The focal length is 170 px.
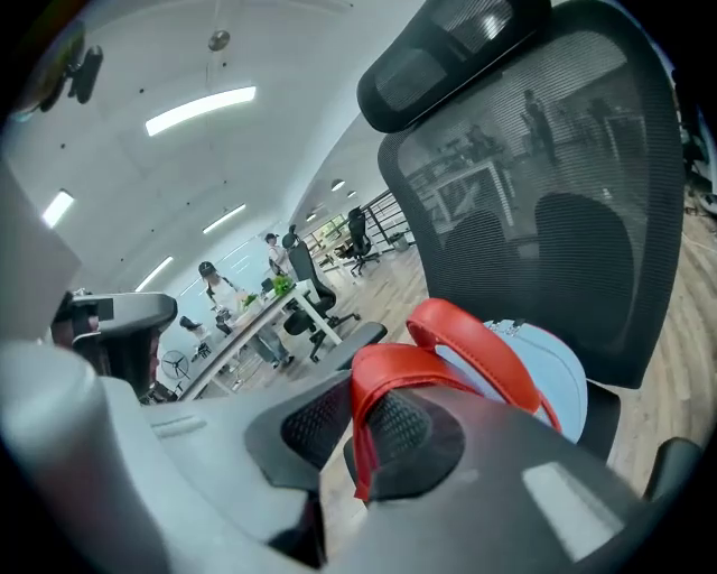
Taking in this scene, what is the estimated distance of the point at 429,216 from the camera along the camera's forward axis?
30.9 cm

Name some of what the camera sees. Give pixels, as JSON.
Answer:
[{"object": "bag", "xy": [548, 377]}, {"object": "red strap", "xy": [388, 364]}]

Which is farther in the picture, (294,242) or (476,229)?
(294,242)

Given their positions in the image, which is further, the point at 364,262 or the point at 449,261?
the point at 364,262

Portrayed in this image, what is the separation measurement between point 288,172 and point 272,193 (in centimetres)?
151.9

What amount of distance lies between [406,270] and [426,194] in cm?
194.9

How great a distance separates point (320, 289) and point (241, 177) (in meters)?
4.33

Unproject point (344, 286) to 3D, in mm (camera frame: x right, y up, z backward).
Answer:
(-265, 4, -3198)

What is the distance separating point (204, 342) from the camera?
10.427 ft

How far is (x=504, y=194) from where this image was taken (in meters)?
0.18

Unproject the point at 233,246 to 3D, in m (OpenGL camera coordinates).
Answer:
(-3.783, 1.231, -4.387)

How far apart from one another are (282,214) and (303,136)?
3.13 meters

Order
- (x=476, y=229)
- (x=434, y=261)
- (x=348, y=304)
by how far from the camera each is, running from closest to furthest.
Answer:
1. (x=476, y=229)
2. (x=434, y=261)
3. (x=348, y=304)

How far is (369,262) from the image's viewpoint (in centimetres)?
351.8

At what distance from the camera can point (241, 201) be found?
14.402 feet

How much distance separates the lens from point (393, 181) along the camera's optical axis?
1.104 feet

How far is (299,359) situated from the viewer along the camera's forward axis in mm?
1892

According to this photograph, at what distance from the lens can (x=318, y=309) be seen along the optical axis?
158.7 centimetres
